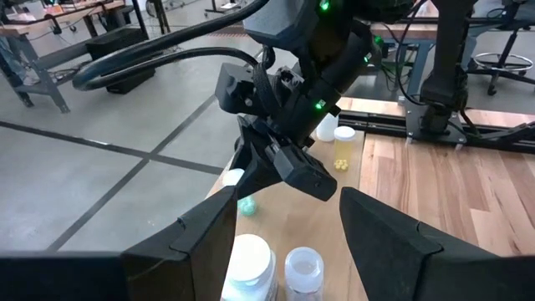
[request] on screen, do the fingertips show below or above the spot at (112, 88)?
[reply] Below
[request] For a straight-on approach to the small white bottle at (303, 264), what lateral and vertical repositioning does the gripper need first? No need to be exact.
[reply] Right: 2 centimetres and down: 11 centimetres
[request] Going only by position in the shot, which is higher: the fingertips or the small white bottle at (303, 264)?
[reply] The fingertips
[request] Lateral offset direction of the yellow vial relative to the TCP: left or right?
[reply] Right
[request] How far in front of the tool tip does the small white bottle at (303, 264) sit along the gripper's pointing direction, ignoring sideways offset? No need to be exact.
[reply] About 8 centimetres
